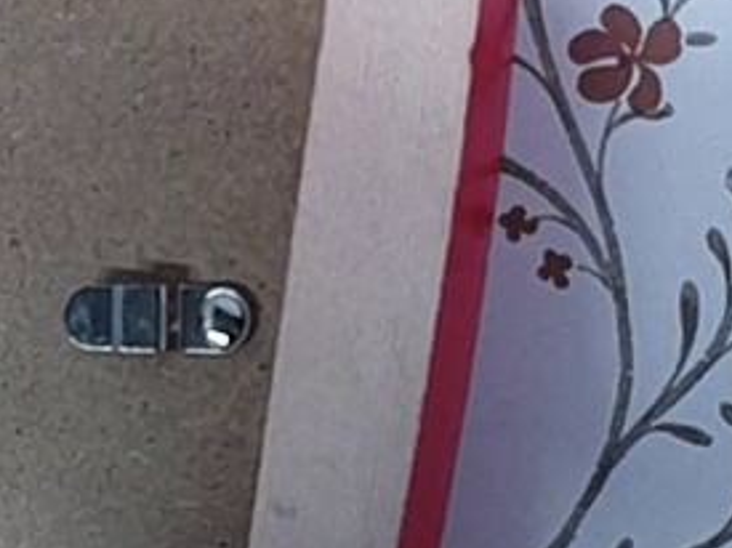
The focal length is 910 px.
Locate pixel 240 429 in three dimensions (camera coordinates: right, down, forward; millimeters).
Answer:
(-15, 19, 109)

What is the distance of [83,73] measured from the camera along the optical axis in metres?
0.12

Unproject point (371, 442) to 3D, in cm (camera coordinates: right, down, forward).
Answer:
(0.1, 1.8, 9.6)

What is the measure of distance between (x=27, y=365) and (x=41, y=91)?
1.54 inches

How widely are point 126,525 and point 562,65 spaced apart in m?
0.08

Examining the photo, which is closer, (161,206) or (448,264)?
(448,264)

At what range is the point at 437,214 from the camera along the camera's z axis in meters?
0.10

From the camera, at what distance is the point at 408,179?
97 mm

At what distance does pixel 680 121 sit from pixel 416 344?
0.128 ft

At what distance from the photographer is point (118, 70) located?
0.387ft

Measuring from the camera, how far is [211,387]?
11.1 cm

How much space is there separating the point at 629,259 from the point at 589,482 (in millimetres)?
25

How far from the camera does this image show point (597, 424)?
0.323 feet

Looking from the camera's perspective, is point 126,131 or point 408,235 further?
point 126,131

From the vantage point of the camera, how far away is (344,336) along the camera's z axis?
98 mm

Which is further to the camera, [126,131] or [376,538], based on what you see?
[126,131]

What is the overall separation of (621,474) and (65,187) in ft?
0.27

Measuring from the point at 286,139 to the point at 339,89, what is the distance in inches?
0.51

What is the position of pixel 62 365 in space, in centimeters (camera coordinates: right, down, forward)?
(-4.1, 1.2, 11.8)

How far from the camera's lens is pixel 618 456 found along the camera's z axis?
98 millimetres

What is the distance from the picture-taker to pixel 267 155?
0.11m
